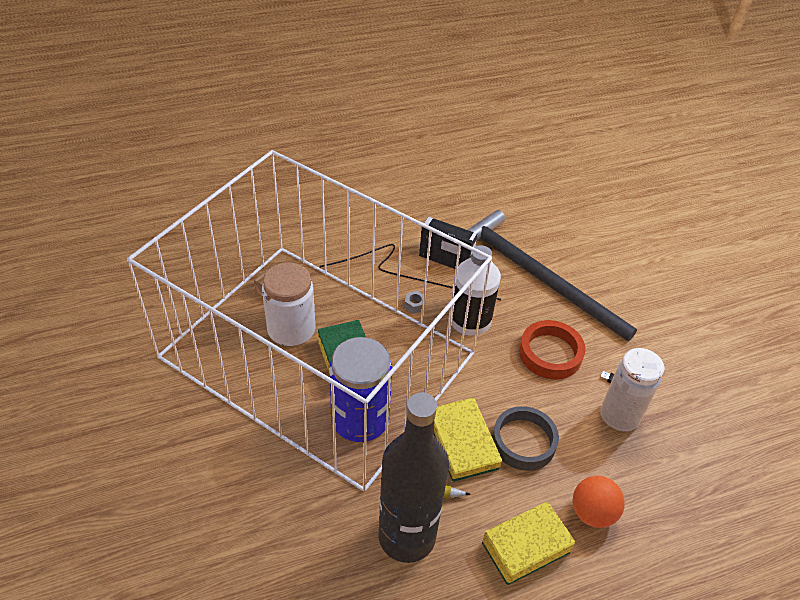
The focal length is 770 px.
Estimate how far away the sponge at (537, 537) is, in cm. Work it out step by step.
True size: about 10.4 cm
Endpoints: (492, 560), (563, 524)
Apparent size = sqrt((563 - 492)^2 + (560 - 524)^2) = 80 px
Depth = focal length * true size / apparent size = 770 * 10.4 / 80 = 100.1 cm
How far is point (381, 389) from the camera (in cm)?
101.5
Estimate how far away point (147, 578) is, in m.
0.956
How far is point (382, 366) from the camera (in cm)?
101.1
